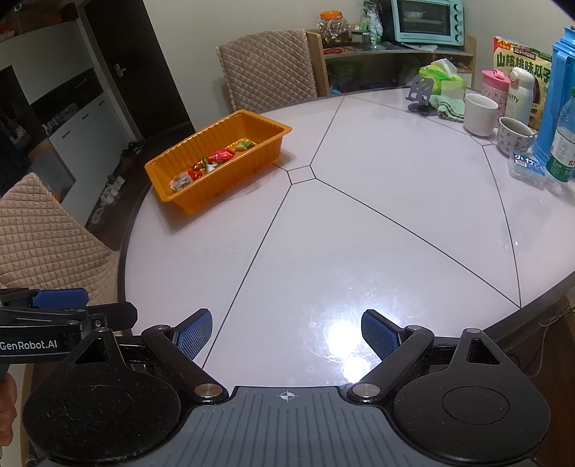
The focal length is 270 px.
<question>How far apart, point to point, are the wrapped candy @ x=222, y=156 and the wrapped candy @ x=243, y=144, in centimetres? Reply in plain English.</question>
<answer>They're about 7.7cm apart.</answer>
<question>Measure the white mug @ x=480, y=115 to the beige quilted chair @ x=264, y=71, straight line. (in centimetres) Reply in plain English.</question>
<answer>Roughly 102.7cm in a straight line.</answer>
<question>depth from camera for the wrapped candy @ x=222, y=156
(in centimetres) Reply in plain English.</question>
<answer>The camera is 53.0cm from the wrapped candy @ x=222, y=156.</answer>
